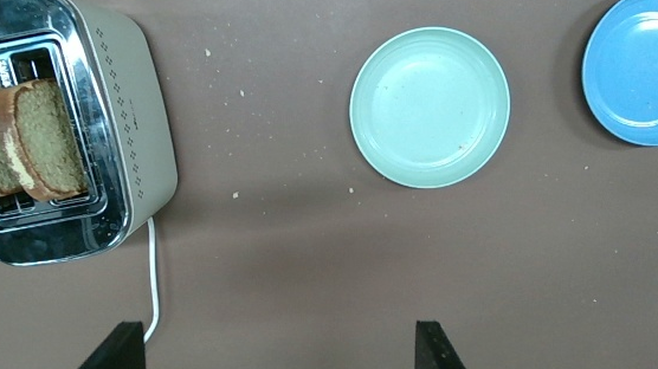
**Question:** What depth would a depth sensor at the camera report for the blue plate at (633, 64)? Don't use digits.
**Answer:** five hundred sixty-five millimetres

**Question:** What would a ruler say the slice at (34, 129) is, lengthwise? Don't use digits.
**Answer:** ninety-nine millimetres

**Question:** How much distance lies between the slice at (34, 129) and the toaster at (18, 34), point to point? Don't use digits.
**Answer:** eighty-four millimetres

